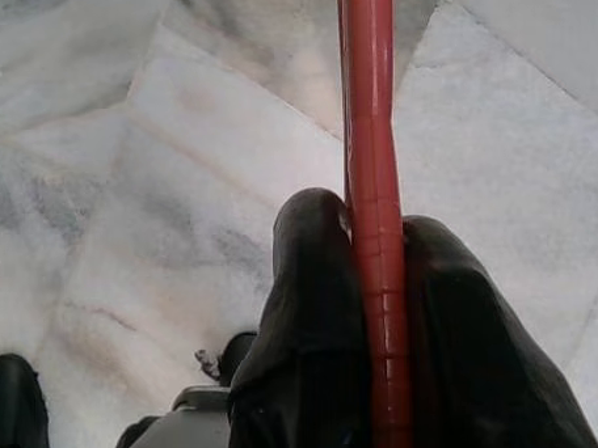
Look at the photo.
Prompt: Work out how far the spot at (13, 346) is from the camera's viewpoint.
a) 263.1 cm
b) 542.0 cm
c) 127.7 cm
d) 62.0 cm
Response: d

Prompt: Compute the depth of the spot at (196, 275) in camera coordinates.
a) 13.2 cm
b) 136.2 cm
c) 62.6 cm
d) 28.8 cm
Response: c

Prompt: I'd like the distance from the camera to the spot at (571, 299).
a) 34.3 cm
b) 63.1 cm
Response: b

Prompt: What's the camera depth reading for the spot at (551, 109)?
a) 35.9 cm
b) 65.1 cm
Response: b

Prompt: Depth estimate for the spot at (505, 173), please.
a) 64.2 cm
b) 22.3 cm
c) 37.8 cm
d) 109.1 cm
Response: a

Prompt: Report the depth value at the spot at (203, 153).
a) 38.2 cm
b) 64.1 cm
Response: b

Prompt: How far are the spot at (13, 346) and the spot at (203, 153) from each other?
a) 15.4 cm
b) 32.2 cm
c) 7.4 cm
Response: b

